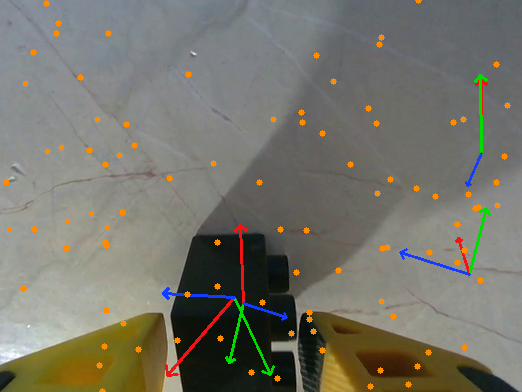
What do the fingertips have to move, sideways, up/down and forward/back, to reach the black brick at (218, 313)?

left 0.1 inches, up 0.9 inches and back 0.6 inches

